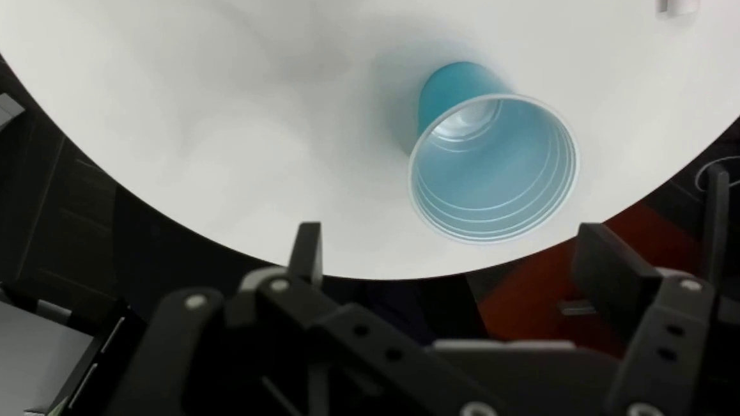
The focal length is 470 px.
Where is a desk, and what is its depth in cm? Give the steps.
Position in the image: (233, 83)
Edges: (52, 117), (736, 117)
Apparent size = 736 − 52 = 684 px
Physical size ≈ 54.3 cm
Depth = focal length × physical size / apparent size = 470 × 54.3 / 684 = 37.3 cm
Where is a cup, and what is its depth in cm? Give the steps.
Position in the image: (494, 172)
Edges: (437, 227), (523, 98)
Apparent size = √((523 − 437)² + (227 − 98)²) = 155 px
Physical size ≈ 10.3 cm
Depth = focal length × physical size / apparent size = 470 × 10.3 / 155 = 31.2 cm
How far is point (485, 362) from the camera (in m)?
0.092
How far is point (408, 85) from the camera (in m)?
0.360
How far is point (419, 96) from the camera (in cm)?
36.4
